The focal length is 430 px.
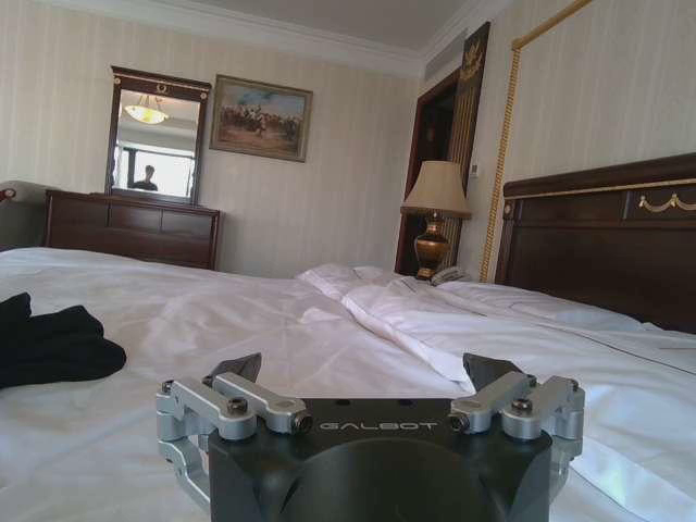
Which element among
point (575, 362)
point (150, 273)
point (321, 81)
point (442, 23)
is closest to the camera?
point (575, 362)

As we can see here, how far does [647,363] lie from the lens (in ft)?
1.617

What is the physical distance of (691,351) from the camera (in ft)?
2.793

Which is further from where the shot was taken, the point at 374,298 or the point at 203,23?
the point at 203,23

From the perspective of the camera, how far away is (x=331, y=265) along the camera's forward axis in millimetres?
1877

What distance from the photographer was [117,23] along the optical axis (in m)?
3.286

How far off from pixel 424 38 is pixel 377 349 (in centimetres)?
343.8

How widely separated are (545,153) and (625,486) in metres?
1.918

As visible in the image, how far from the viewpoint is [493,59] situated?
2554 millimetres

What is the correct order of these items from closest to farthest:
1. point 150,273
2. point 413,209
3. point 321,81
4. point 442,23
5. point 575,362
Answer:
point 575,362
point 150,273
point 413,209
point 442,23
point 321,81

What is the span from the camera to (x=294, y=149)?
11.939ft

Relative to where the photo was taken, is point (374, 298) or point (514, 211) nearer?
point (374, 298)

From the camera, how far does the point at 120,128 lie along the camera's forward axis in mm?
3324

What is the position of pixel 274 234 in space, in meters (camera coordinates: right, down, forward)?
(-0.575, -0.257, 3.685)

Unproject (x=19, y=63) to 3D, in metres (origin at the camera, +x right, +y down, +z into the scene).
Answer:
(-2.421, -1.511, 3.184)

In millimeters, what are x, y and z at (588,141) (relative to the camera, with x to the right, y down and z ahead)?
(1011, -499, 1718)

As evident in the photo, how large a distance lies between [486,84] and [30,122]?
3331 mm

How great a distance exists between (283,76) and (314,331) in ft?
10.674

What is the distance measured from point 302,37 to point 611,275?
3.115 meters

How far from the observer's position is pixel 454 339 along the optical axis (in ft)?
2.279

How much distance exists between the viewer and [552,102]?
1961 mm

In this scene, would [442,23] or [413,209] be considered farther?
[442,23]

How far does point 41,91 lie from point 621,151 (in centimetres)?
383.1
